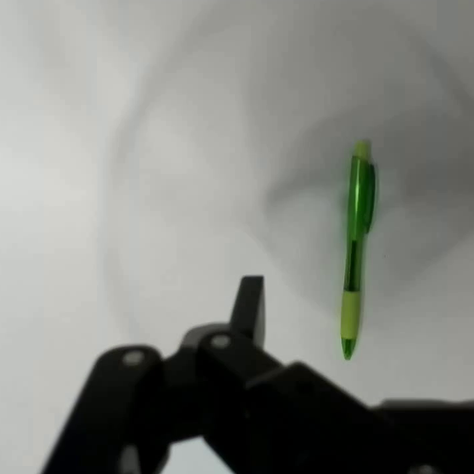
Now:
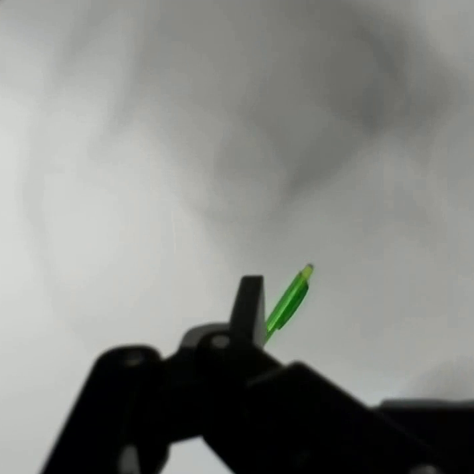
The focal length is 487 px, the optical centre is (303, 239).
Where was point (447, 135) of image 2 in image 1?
[397, 247]
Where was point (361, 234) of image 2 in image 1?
hidden
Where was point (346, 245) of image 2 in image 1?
hidden
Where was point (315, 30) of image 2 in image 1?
[261, 62]
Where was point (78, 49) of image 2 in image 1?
out of view
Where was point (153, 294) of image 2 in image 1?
out of view
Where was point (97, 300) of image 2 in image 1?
out of view
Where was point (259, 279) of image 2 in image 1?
on the gripper
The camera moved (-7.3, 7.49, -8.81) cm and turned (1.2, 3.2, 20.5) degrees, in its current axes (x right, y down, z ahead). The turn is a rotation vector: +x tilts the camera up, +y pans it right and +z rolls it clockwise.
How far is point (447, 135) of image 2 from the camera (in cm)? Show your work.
Match in image 1: (397, 247)
Lens distortion: small
Without the rotation = (397, 247) rotated by (-1.2, -3.2, -20.5) degrees = (368, 229)
Disparity in y = 229 - 135 = 94 px
Pixels from centre = 229 - 239 = -10 px
Depth = (focal length × move down - pixels from centre × move ahead) / disparity = (487 × 7.49 - (-10) × (-8.81)) / 94 = (3647.63 - 88.1) / 94 = 3559.53 / 94 = 37.9 cm
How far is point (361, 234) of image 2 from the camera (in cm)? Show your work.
Match in image 1: hidden, so can't triangulate
Estimated depth ≈ 38.0 cm
